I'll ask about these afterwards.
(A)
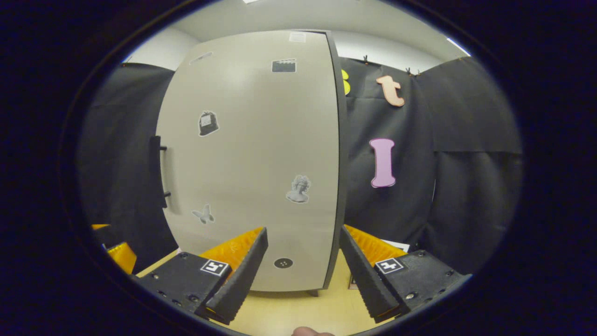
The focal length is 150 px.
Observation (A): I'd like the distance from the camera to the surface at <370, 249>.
9.2 cm
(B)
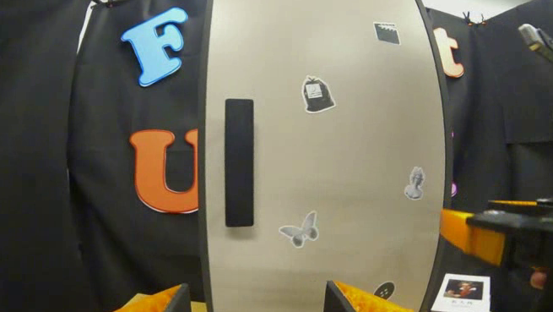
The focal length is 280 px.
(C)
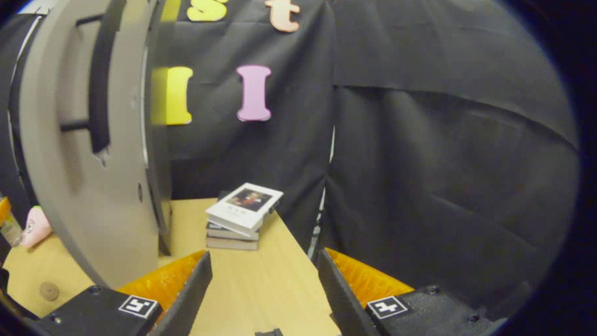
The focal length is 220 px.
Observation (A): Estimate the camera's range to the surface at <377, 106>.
64.7 cm
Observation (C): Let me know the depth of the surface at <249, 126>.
83.1 cm
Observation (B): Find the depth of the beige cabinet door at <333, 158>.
32.8 cm
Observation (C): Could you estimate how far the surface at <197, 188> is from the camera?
83.0 cm
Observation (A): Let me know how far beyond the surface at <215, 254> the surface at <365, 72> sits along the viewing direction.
55.3 cm
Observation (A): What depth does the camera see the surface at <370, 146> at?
67.0 cm
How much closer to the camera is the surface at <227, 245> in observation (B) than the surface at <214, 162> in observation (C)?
51.4 cm
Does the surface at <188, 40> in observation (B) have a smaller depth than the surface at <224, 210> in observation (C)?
No
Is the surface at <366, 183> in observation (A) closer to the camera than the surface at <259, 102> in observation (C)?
Yes
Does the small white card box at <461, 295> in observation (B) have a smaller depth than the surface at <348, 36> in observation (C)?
Yes
